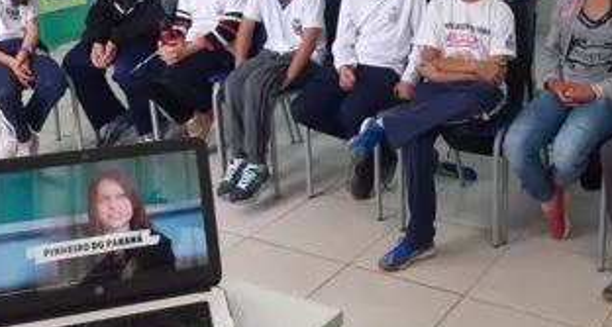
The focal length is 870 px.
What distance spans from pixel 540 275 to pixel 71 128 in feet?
8.16

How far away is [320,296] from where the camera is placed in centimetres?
266

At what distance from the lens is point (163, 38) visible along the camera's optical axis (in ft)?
11.9

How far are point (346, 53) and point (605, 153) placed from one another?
114 centimetres

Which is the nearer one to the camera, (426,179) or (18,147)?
(426,179)

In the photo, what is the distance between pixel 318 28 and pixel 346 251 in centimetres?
93

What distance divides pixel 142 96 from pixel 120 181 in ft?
8.21

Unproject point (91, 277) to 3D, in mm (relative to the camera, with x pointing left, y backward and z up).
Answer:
(282, -1231, -149)

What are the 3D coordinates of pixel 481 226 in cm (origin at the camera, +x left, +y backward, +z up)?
(-61, -301, -22)

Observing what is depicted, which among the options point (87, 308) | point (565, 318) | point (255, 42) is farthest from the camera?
point (255, 42)

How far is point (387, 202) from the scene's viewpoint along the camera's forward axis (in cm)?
326

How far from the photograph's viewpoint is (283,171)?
3655 millimetres

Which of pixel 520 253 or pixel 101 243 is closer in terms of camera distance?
pixel 101 243

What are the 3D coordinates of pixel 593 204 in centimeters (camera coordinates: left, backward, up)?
(-106, -311, -16)

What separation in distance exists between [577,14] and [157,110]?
187 centimetres

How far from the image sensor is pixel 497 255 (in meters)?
2.79

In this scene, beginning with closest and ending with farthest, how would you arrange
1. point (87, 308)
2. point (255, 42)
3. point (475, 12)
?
point (87, 308), point (475, 12), point (255, 42)

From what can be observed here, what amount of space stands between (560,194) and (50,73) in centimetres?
209

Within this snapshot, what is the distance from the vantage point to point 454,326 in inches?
95.5

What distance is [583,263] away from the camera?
2680mm

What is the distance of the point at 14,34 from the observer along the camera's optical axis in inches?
148

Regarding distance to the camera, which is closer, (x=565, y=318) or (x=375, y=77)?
(x=565, y=318)

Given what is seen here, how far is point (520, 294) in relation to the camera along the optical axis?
254 centimetres
